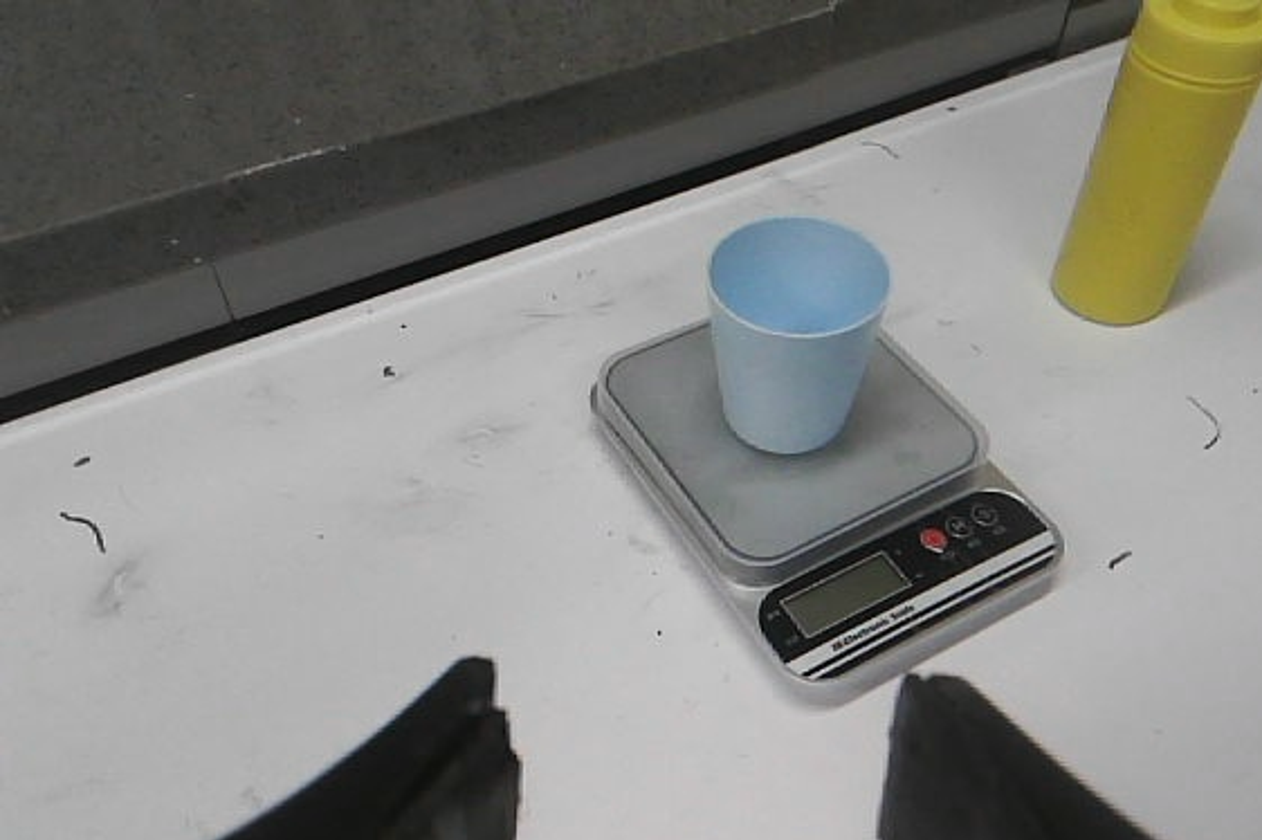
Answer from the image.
### If the two objects switched spots, which would shift right in the camera's view, the cup at pixel (x=796, y=281) or the bottle at pixel (x=1195, y=61)?
the cup

### Sweeping a ruler's edge bottom-to-top across the picture, which object does it meet first, the bottle at pixel (x=1195, y=61) or the cup at pixel (x=796, y=281)?
the cup

### If someone who confuses left with right were asked to point at the object on the left here, which would they point at, the bottle at pixel (x=1195, y=61) or the cup at pixel (x=796, y=281)?
the bottle

